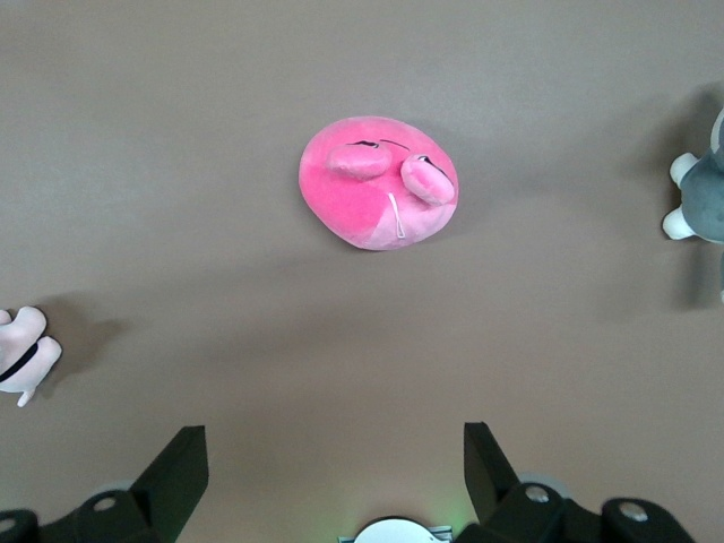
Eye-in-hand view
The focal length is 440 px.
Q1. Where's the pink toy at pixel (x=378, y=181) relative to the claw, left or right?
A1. right

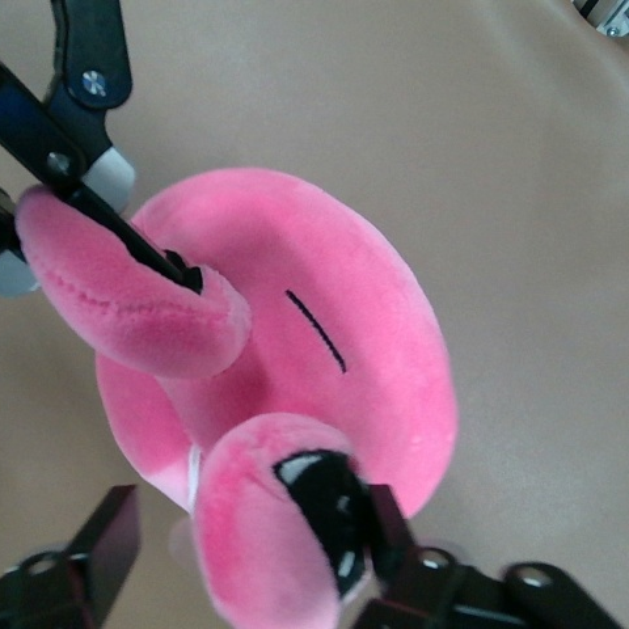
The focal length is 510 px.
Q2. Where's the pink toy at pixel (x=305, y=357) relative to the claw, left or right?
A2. right

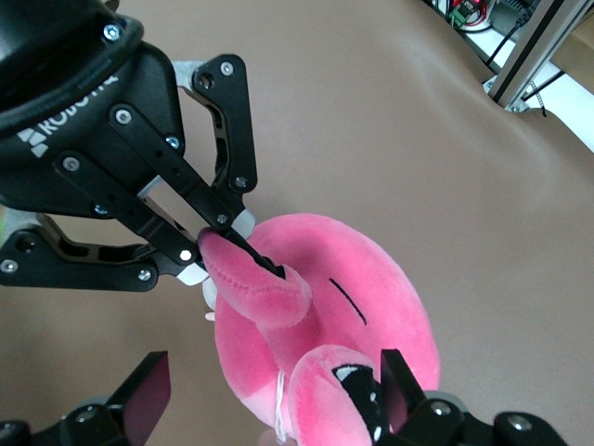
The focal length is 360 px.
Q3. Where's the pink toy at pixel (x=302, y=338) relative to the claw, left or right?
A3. right

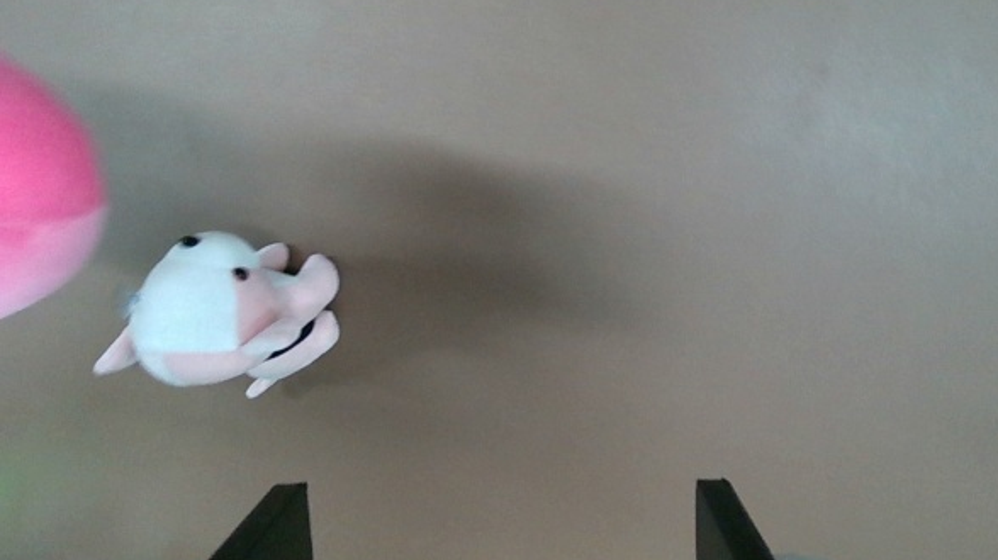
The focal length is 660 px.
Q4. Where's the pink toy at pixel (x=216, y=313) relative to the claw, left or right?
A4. left

